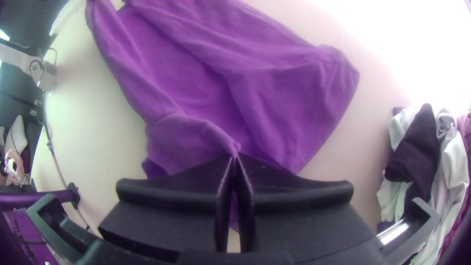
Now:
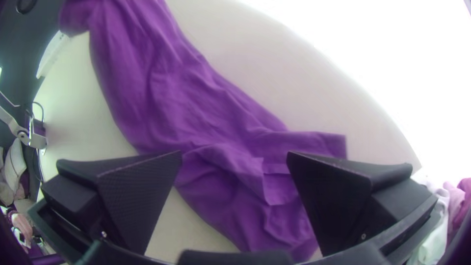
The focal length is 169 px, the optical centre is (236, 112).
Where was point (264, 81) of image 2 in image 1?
[278, 8]
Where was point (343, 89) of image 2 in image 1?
[343, 24]
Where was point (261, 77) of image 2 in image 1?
[275, 5]
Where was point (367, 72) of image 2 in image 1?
[364, 19]
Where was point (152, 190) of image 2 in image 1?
on the gripper
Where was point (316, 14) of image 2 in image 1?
out of view
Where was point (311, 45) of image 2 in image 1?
out of view
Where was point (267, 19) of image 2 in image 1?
out of view
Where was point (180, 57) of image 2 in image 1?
out of view
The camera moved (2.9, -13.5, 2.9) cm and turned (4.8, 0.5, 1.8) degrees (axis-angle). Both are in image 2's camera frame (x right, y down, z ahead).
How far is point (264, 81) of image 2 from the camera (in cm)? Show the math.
In image 1: (278, 8)
Lens distortion: too large to triangulate
Depth ≈ 27.1 cm
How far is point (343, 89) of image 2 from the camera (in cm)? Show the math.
In image 1: (343, 24)
Lens distortion: too large to triangulate
Depth ≈ 26.6 cm
